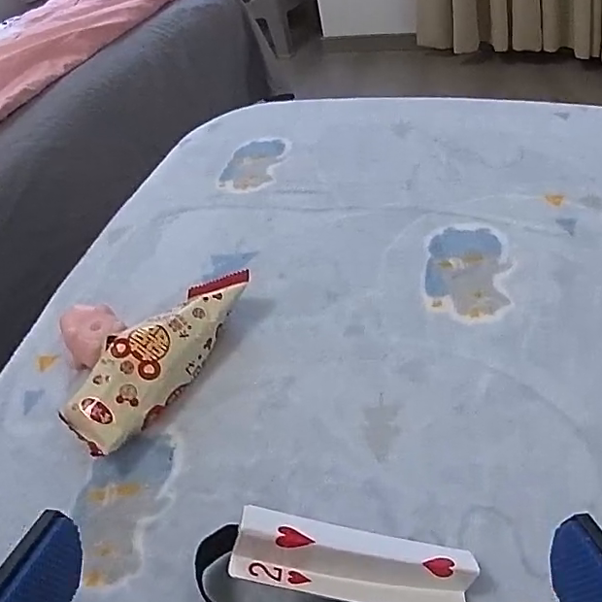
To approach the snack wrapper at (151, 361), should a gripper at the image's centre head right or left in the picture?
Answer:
left
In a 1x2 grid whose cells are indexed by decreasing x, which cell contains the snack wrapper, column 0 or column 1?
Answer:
column 1
